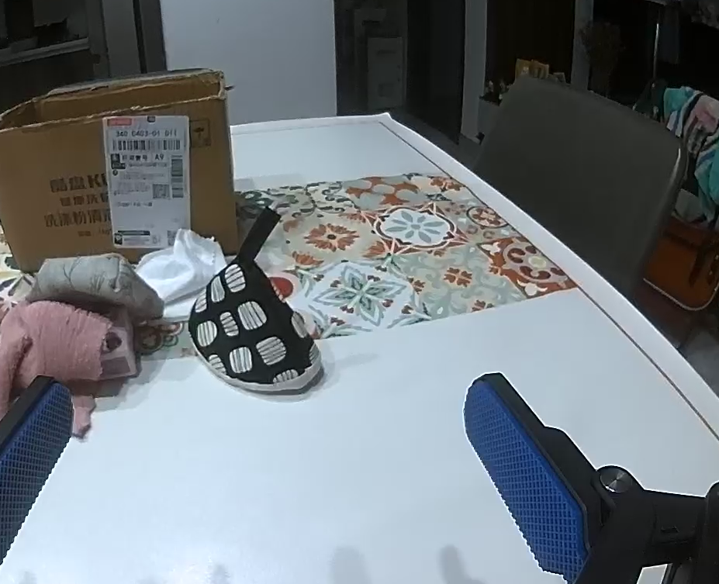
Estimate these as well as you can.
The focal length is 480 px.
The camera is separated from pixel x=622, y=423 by 28.4 centimeters.
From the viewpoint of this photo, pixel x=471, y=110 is 271.8 centimeters away.
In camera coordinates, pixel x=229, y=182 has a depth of 39.0 centimeters.
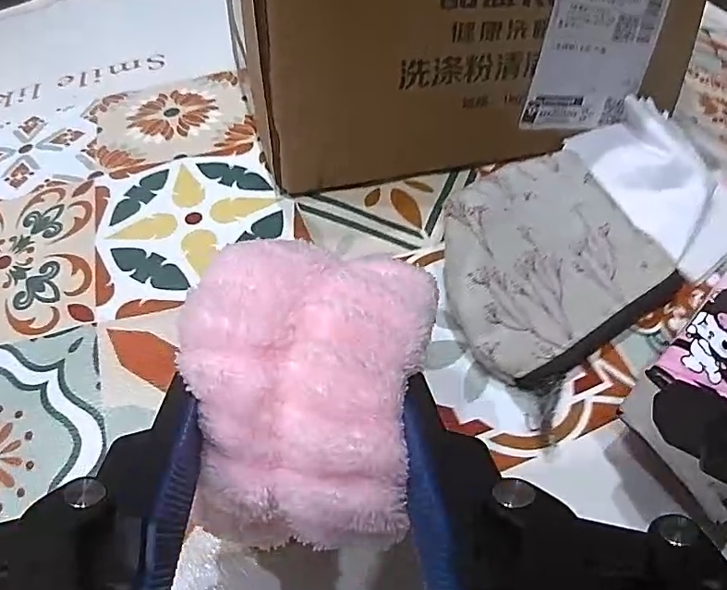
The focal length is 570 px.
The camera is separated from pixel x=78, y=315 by 19.7 centimeters.
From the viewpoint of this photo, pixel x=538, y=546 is 7.1 centimeters away.
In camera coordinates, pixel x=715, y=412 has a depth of 12.0 centimeters.
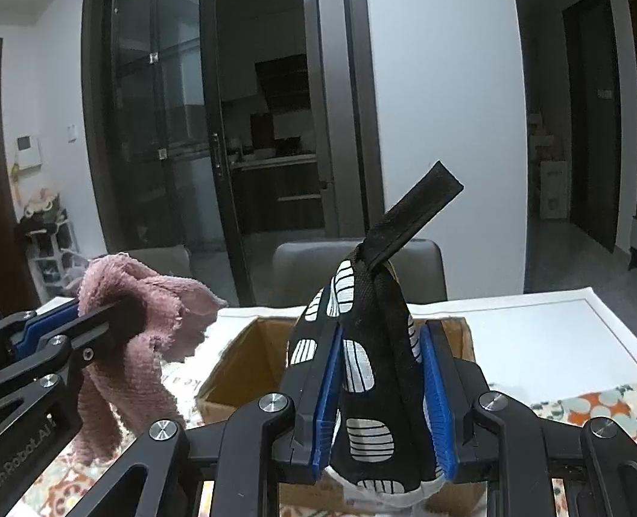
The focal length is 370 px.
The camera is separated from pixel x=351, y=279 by 11.0 centimeters.
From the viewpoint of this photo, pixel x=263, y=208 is 361.8 centimeters away.
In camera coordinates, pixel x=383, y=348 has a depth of 10.2 centimeters.
